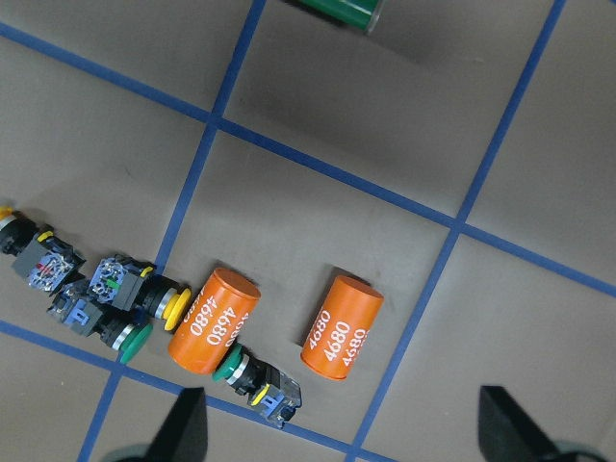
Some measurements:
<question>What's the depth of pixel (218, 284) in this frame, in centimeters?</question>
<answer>Pixel (218, 284) sits about 36.3 cm away.</answer>
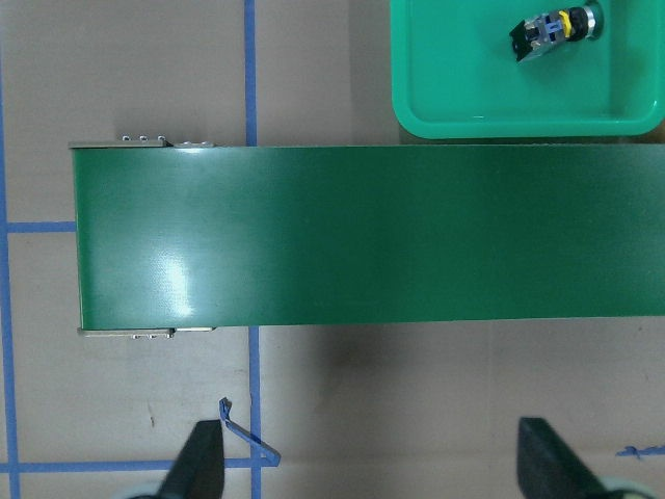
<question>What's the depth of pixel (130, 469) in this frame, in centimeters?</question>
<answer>Pixel (130, 469) sits about 47.9 cm away.</answer>
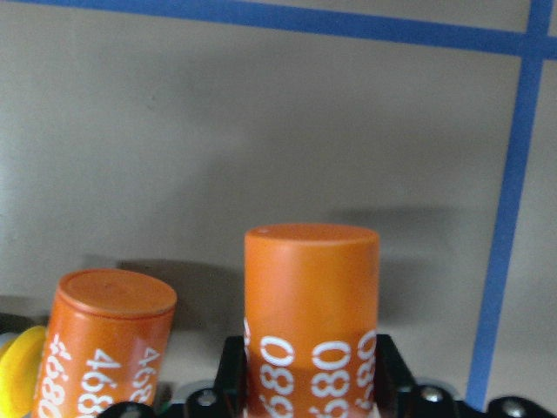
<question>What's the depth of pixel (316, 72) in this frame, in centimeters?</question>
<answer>Pixel (316, 72) sits about 17.5 cm away.</answer>
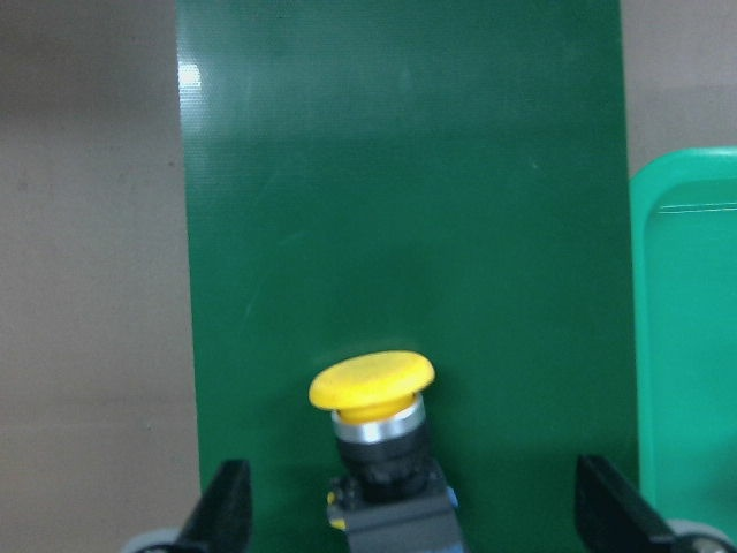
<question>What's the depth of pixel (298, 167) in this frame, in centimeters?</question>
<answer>Pixel (298, 167) sits about 17.4 cm away.</answer>
